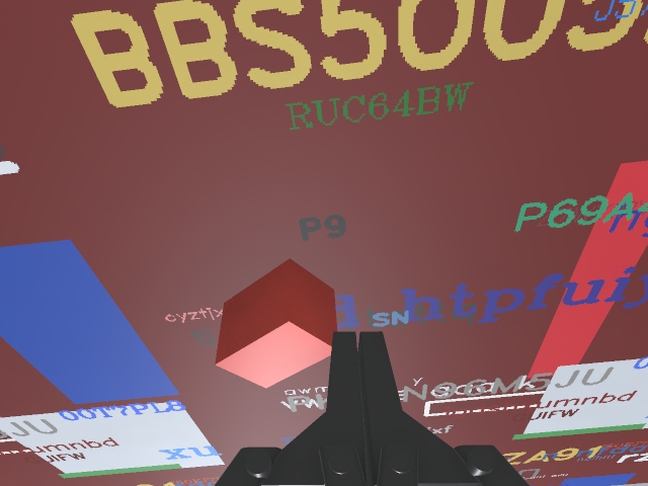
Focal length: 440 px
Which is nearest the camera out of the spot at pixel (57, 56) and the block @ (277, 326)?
That would be the spot at pixel (57, 56).

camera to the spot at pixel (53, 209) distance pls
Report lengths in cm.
Maybe 13.8 centimetres.

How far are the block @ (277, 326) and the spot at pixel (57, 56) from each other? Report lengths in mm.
It comes to 93 millimetres.

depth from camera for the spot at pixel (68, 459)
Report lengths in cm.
27.5 centimetres, roughly.

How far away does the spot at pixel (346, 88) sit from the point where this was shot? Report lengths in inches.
Its depth is about 4.5 inches.

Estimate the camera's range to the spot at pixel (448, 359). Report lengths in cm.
Estimated at 21.2 centimetres.

